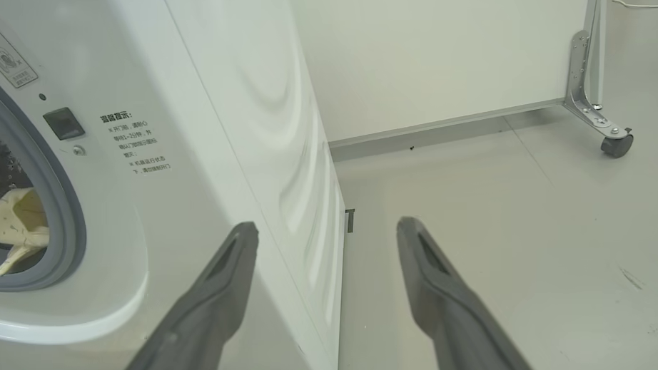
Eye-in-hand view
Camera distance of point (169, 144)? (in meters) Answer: 0.230 m
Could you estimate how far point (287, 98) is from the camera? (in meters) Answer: 0.454 m
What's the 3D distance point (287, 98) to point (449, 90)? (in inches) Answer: 18.6 in
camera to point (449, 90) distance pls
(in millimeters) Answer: 783 mm
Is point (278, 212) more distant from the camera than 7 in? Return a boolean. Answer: True
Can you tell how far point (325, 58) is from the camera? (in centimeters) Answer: 74.0 cm
